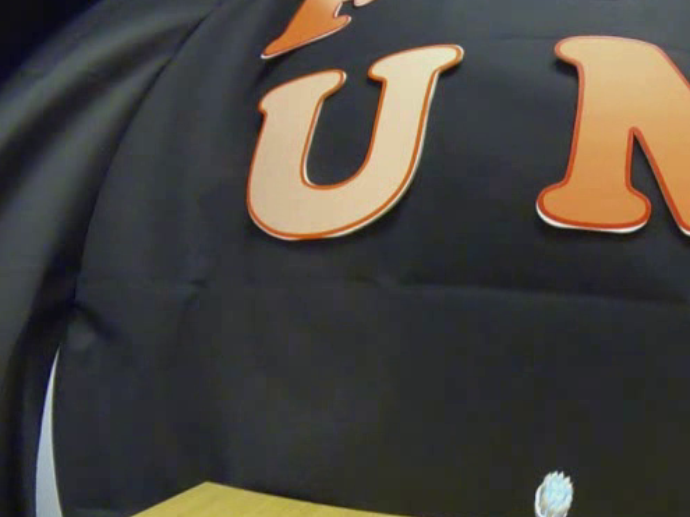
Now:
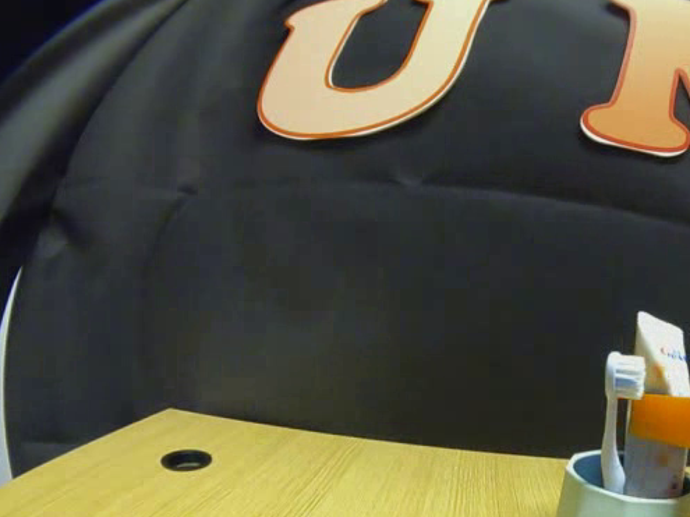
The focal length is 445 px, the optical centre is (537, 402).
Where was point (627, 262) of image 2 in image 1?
[603, 348]
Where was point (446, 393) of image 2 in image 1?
[442, 472]
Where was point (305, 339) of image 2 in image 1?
[316, 425]
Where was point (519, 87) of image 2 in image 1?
[476, 172]
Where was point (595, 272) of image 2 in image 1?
[572, 360]
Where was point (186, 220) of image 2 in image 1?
[201, 316]
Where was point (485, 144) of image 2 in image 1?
[453, 239]
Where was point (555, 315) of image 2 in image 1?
[534, 400]
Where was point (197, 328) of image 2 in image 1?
[223, 412]
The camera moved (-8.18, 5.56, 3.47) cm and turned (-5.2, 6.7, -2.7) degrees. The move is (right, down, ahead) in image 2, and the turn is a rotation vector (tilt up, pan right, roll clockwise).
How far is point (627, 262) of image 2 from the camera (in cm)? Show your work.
Match in image 1: (603, 348)
Lens distortion: too large to triangulate
Depth by eye ≈ 45.6 cm
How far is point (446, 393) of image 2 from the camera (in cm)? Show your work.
Match in image 1: (442, 472)
Lens distortion: too large to triangulate
Depth by eye ≈ 49.6 cm
